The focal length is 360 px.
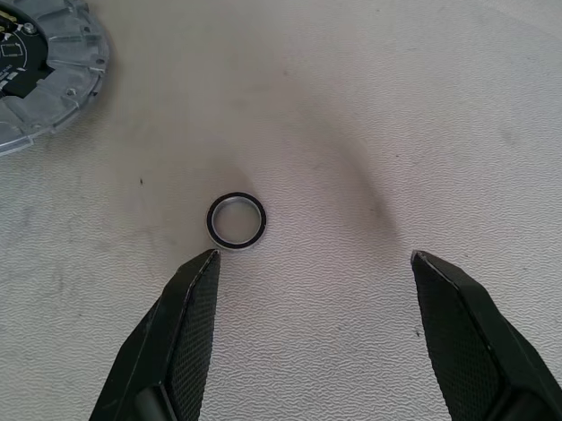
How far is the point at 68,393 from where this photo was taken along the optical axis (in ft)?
0.324

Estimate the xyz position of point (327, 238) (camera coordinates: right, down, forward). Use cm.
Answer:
(1.5, 0.9, 11.6)

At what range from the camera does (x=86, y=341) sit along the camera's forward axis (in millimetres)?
102

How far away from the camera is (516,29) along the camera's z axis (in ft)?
0.491

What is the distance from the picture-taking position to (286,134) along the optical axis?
0.127 metres

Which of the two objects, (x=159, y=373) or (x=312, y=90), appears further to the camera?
(x=312, y=90)

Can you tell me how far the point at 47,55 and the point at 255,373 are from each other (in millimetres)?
131

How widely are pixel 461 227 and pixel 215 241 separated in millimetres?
84

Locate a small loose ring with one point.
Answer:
(237, 220)

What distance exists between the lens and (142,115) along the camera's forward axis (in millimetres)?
128

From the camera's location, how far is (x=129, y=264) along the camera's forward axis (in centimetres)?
11.1

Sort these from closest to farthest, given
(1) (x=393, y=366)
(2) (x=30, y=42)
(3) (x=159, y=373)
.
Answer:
(3) (x=159, y=373) → (1) (x=393, y=366) → (2) (x=30, y=42)

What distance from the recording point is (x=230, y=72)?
0.441 feet

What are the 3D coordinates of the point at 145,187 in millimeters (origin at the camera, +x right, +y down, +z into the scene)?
(-46, -8, 119)

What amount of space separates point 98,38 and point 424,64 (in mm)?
128

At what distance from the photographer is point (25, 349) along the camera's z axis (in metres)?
0.100

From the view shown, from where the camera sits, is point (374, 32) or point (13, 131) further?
point (374, 32)

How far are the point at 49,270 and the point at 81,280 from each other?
11 millimetres
